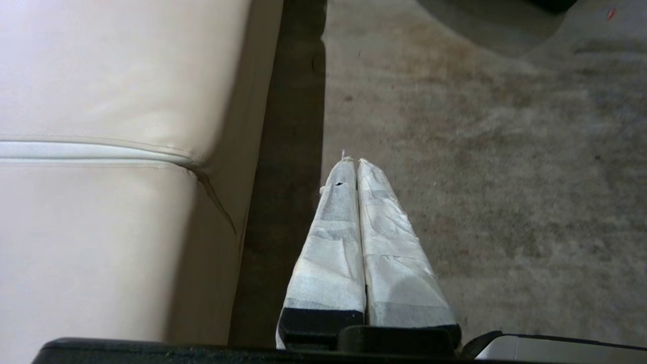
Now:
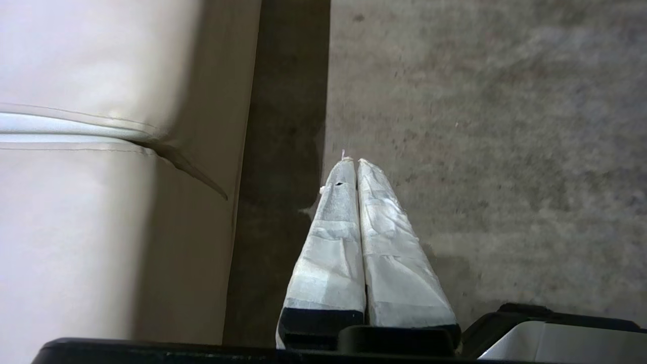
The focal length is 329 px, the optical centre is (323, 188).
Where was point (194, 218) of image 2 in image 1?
[214, 237]
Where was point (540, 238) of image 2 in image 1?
[518, 283]
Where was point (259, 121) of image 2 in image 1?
[262, 180]
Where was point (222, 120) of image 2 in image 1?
[239, 164]
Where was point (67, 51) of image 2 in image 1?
[139, 103]
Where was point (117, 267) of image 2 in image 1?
[164, 252]
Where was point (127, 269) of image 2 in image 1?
[171, 254]
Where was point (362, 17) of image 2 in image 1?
[351, 98]
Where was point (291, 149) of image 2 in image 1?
[290, 204]
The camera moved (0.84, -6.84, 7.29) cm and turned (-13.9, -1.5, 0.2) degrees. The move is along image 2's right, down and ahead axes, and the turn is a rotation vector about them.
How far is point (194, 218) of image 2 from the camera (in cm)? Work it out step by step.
Same point in image 1: (214, 237)
Lens distortion: small
Corrected for the turn = (214, 237) rotated by (13.9, 1.5, -0.2) degrees = (224, 157)
Disparity in y = 157 - 218 = -61 px
Pixels from centre = 157 - 188 = -31 px
Depth = (focal length * move down - pixels from centre * move ahead) / disparity = (329 * (-6.84) - (-31) * 7.29) / (-61) = (-2250.36 - (-225.99)) / (-61) = -2024.37 / (-61) = 33.2 cm
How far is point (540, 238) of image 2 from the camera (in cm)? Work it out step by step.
Same point in image 1: (518, 283)
Lens distortion: small
Corrected for the turn = (518, 283) rotated by (13.9, 1.5, -0.2) degrees = (522, 201)
Disparity in y = 201 - 238 = -37 px
Pixels from centre = 201 - 188 = 13 px
Depth = (focal length * move down - pixels from centre * move ahead) / disparity = (329 * (-6.84) - 13 * 7.29) / (-37) = (-2250.36 - 94.77) / (-37) = -2345.13 / (-37) = 63.4 cm
